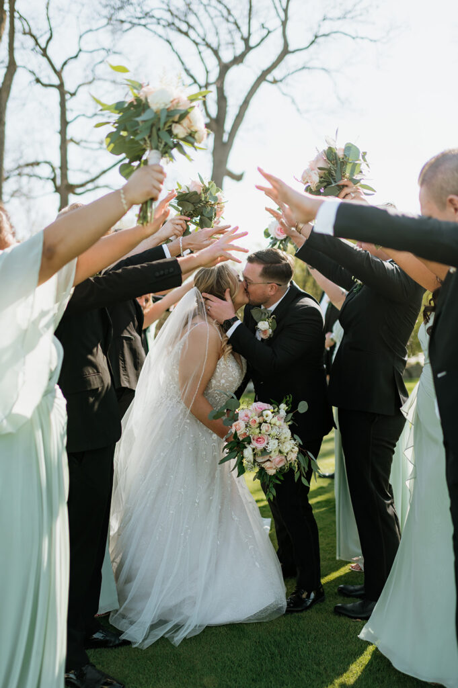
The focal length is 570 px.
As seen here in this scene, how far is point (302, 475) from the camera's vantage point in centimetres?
389

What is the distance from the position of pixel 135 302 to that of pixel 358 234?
2979 mm

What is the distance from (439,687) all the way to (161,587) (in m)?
1.74

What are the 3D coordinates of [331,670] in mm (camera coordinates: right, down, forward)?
(591, 1874, 3248)

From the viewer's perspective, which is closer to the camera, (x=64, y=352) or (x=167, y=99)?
(x=167, y=99)

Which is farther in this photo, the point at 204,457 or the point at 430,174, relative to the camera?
the point at 204,457

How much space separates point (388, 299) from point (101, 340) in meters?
1.93

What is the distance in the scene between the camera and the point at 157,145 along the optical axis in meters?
2.48

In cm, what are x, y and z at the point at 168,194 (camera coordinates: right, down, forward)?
(-35, -85, 323)

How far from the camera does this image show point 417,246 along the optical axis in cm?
216

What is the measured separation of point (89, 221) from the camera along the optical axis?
7.54ft

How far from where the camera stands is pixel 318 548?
420cm

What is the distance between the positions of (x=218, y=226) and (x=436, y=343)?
2029 millimetres

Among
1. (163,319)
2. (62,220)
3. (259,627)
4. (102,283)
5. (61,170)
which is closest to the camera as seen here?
(62,220)

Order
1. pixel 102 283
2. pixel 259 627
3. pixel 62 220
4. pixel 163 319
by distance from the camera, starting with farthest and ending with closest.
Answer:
pixel 163 319 → pixel 259 627 → pixel 102 283 → pixel 62 220

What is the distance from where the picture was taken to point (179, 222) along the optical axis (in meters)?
4.15

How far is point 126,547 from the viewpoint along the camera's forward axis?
157 inches

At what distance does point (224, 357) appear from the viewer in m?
4.20

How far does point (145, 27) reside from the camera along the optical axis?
15242 mm

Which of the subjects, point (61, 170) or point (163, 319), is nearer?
point (163, 319)

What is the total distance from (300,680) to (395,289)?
2.40 m

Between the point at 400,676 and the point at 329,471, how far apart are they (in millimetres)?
4975

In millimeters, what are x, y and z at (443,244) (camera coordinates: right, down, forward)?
(812, -375, 2141)
